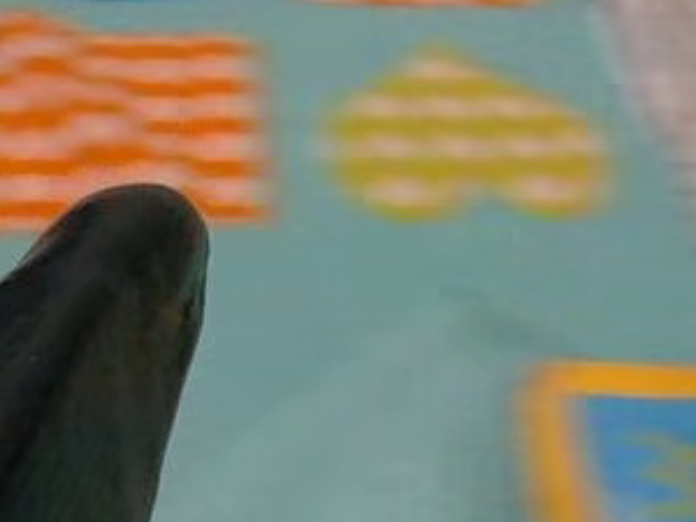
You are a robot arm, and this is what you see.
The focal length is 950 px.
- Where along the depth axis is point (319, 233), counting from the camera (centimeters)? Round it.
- approx. 40 cm
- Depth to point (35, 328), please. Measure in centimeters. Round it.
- approx. 7 cm
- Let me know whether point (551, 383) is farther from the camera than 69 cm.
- no
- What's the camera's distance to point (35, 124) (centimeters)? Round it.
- approx. 42 cm
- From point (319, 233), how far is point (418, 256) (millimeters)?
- approx. 42 mm
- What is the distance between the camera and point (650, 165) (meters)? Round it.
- approx. 0.44 m
